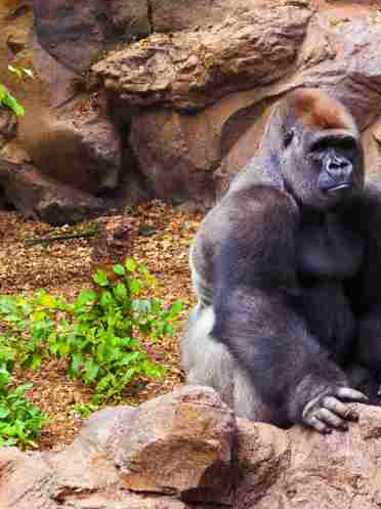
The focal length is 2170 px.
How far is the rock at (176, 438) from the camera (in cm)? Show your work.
Endpoints: (117, 446), (235, 446)
Physical span: about 29.6 cm
Span in pixels = 235 - 117 = 118 px
Depth = focal length * physical span / span in pixels = 2170 * 29.6 / 118 = 544.3 cm
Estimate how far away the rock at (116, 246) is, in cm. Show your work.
Endpoints: (107, 217), (107, 269)
Physical span: about 22.7 cm
Span in pixels = 269 - 217 = 52 px
Depth = focal length * physical span / span in pixels = 2170 * 22.7 / 52 = 947.3 cm
